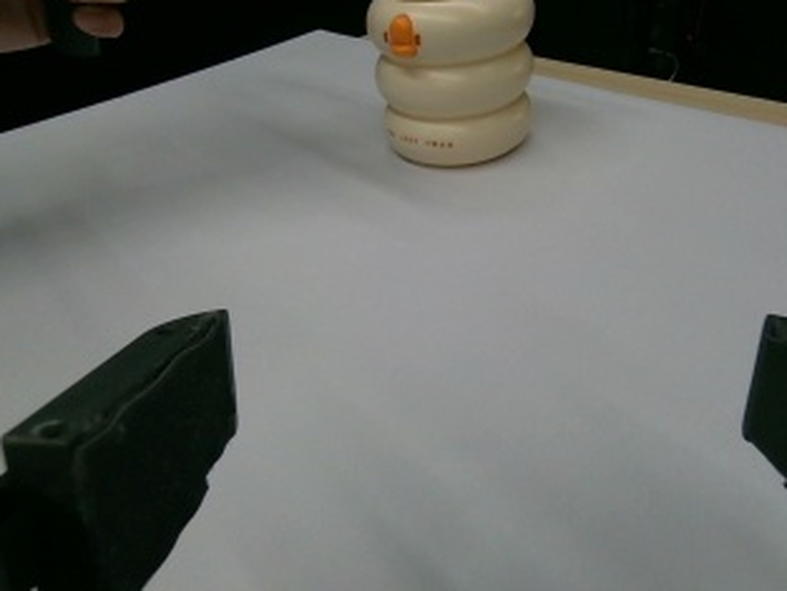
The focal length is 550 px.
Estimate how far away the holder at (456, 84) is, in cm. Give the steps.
True size ≈ 9.6 cm
Edges: (375, 76), (529, 76)
Size in pixels = 529 − 375 = 154 px
Depth = focal length × true size ÷ size in pixels = 550 × 9.6 ÷ 154 = 34.3 cm
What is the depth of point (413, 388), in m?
0.220
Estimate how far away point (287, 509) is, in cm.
18.5
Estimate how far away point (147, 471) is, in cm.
6.5
